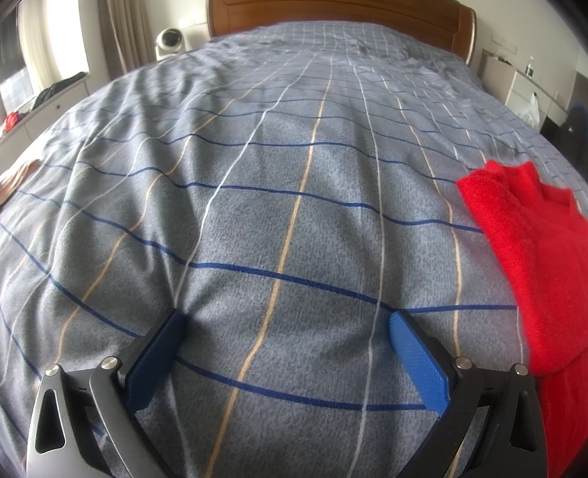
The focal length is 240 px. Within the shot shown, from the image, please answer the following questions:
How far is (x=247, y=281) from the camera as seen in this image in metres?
0.10

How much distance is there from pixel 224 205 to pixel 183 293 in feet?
0.18

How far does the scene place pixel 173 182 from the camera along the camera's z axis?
0.14m

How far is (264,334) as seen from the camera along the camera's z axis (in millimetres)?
85

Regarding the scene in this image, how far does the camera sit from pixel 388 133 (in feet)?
0.65

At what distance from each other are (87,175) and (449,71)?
1389 mm

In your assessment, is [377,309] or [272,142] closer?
[377,309]

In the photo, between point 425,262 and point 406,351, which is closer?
point 406,351

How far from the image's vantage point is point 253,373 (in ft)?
0.24

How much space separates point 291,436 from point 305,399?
0.01m

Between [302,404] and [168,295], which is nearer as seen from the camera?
[302,404]

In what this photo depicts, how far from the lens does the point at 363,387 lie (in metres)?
0.07

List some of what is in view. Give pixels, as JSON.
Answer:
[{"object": "sweater", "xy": [541, 266]}]

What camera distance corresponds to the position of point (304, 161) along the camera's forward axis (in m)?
0.15

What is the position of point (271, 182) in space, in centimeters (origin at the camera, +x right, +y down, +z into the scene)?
(-1.3, -3.4, 14.1)

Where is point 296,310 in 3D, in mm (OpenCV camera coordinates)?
(1, 28, 92)

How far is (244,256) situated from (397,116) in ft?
0.79

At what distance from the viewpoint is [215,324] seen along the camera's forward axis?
0.09 metres
